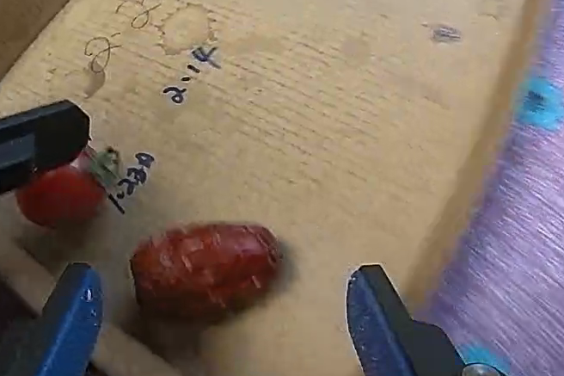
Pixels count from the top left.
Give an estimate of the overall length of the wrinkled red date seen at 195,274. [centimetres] 4.2 centimetres.
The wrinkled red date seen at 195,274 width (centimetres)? 2.8 centimetres.
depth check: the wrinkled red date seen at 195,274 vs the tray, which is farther The tray.
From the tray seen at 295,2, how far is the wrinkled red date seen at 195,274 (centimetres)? 12.3 centimetres.
